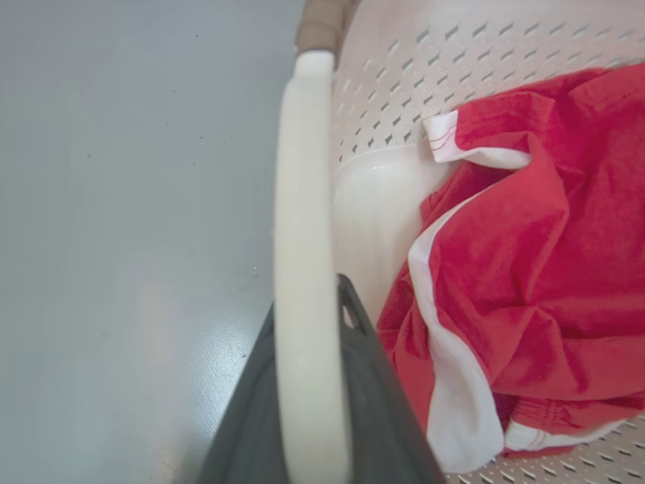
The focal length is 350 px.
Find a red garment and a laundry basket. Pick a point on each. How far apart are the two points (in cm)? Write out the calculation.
Red garment: at (595, 268), depth ≈ 16.7 cm
Laundry basket: at (410, 50), depth ≈ 14.4 cm
Offset across the image ≈ 13.6 cm
Depth offset = 16.7 − 14.4 = 2.3 cm
Total distance = √(offset across the image² + depth offset²) = √(13.6² + 2.3²) = 13.8 cm
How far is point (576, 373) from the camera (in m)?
0.157
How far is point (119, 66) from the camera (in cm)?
23.5
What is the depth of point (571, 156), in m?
0.180
